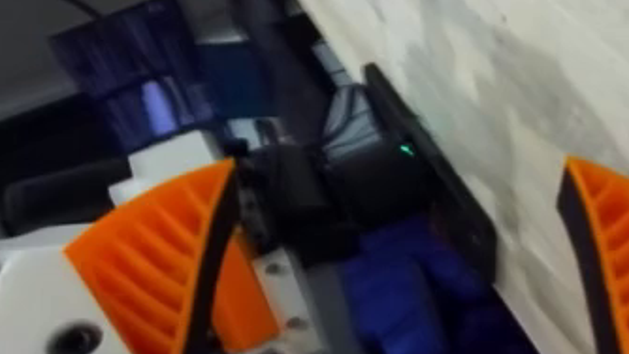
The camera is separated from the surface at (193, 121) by 259.9 centimetres.
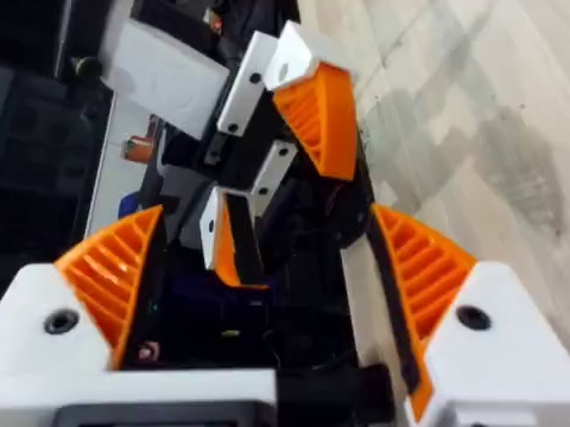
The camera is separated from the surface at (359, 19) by 54.9 centimetres.
